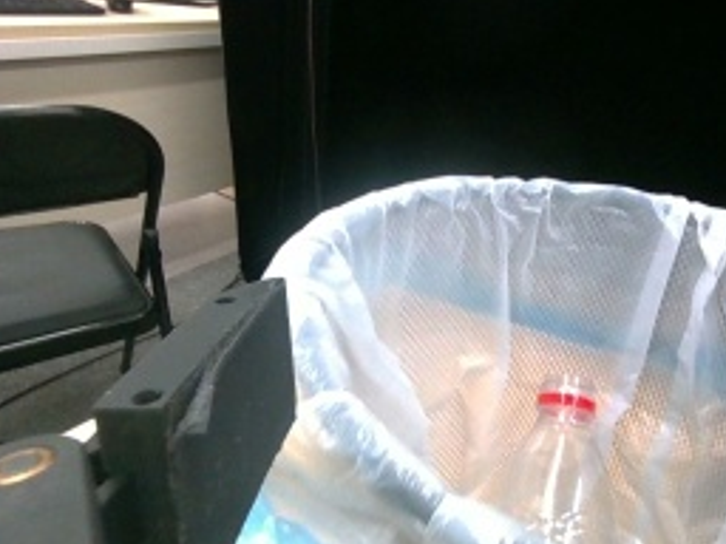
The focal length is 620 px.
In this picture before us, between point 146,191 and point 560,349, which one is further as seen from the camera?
point 146,191

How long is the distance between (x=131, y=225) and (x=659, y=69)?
52.51 inches

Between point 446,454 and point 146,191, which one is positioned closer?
point 446,454

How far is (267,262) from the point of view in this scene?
179.6 centimetres

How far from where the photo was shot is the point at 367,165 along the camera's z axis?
176.9 centimetres

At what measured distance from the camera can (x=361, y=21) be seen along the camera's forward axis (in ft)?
5.321

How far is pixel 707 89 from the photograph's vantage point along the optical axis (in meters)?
1.112

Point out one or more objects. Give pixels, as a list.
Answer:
- clear plastic bottle (560,480)

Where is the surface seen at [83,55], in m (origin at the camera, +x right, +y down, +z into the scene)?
(-0.640, -0.505, 1.543)

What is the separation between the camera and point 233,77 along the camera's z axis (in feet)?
4.827

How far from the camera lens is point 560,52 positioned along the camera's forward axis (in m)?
1.293

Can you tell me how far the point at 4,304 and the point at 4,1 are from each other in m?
0.897

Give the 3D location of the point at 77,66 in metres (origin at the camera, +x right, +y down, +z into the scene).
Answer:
(-0.652, -0.478, 1.544)

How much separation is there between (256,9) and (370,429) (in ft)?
4.775

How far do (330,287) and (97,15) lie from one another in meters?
1.660

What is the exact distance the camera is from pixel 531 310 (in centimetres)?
32.1

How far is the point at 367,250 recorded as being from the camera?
250 mm

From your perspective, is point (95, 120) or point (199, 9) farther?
point (199, 9)
